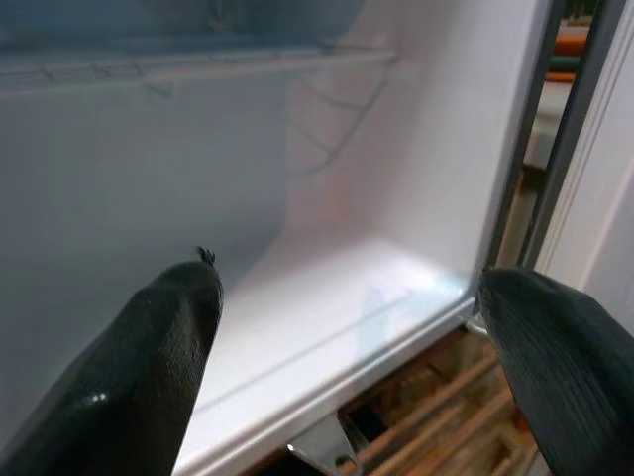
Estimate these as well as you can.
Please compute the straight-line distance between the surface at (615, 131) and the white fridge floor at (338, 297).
21.8 cm
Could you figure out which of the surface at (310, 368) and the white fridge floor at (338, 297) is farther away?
the white fridge floor at (338, 297)
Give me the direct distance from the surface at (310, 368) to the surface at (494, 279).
20.4 cm
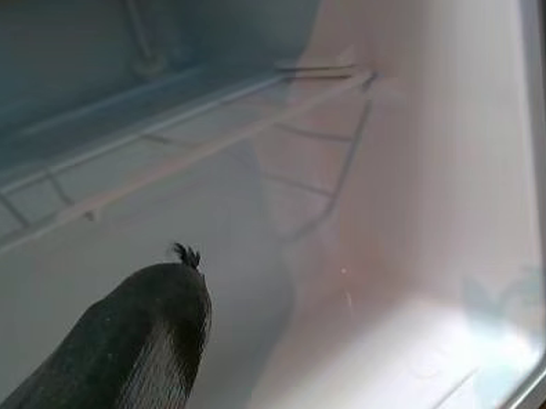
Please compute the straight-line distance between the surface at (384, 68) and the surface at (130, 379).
30.0 cm
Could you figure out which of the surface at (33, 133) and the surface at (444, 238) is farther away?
the surface at (33, 133)
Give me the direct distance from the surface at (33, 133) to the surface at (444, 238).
31.6 cm
